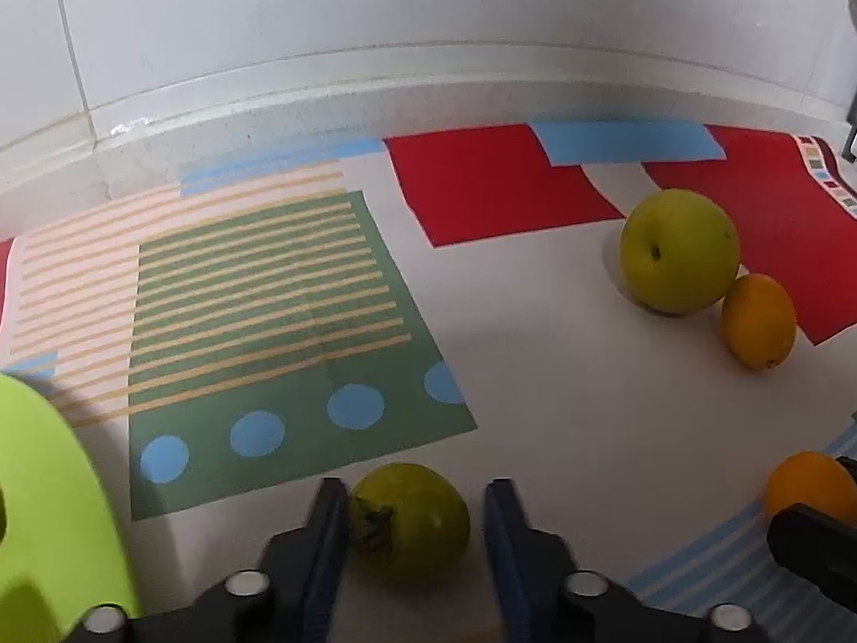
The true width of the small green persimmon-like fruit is 2.7 centimetres.
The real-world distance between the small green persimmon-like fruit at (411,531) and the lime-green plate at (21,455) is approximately 12.1 centimetres.
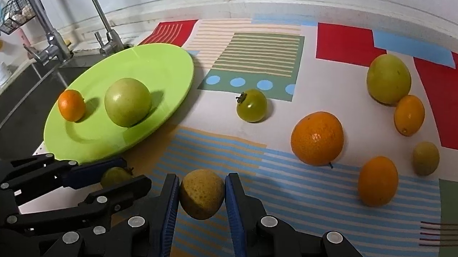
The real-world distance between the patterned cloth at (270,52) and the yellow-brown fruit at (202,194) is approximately 22.3 centimetres.
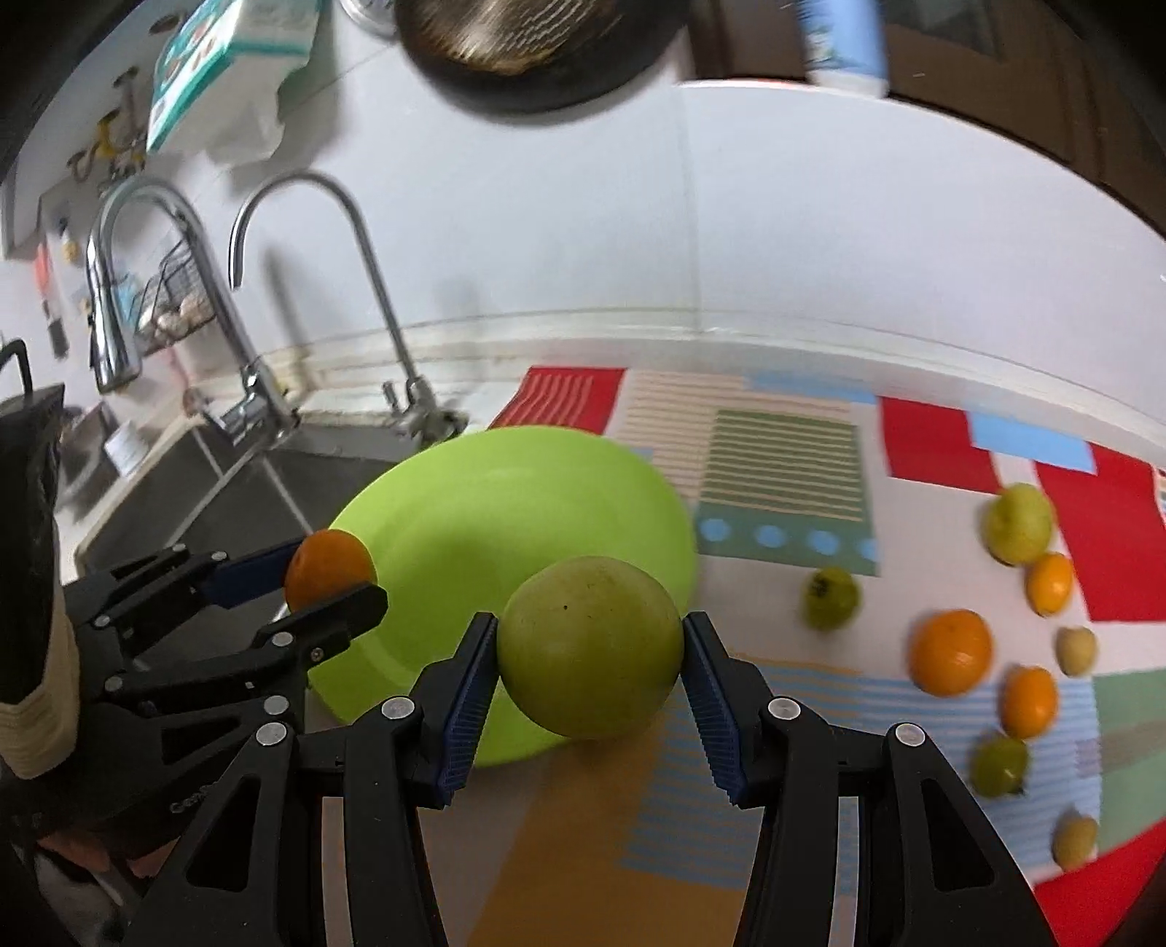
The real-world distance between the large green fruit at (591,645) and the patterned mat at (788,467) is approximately 22.7 centimetres.
